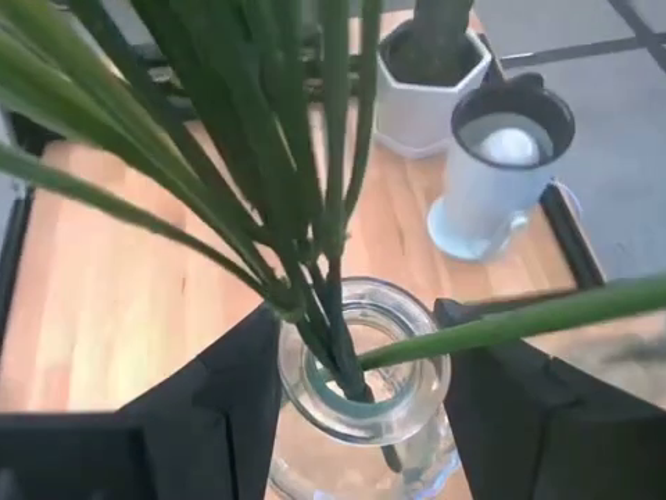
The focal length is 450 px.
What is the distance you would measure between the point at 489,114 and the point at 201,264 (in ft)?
1.264

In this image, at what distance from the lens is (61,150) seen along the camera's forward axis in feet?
2.226

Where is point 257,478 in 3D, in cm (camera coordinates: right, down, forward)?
(-1.3, 3.9, 7.5)

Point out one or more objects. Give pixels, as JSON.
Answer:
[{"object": "clear glass vase", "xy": [365, 382]}]

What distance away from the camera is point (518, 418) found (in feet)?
0.189

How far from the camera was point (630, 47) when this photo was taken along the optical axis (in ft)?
6.630

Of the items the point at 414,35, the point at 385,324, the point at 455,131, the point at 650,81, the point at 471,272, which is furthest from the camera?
the point at 650,81

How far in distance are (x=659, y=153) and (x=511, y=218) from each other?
5.417 feet

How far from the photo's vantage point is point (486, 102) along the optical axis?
0.454 m

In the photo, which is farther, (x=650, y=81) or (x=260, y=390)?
(x=650, y=81)

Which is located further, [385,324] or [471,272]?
[471,272]

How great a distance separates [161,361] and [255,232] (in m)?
0.503

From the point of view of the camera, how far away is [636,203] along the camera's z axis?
1628mm

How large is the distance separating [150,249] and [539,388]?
23.65 inches

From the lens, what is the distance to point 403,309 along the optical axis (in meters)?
0.102

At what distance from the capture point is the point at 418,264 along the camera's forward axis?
22.90 inches

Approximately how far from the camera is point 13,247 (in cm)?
59.9

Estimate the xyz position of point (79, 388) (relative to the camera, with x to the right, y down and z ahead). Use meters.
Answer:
(-0.299, 0.163, 0.505)
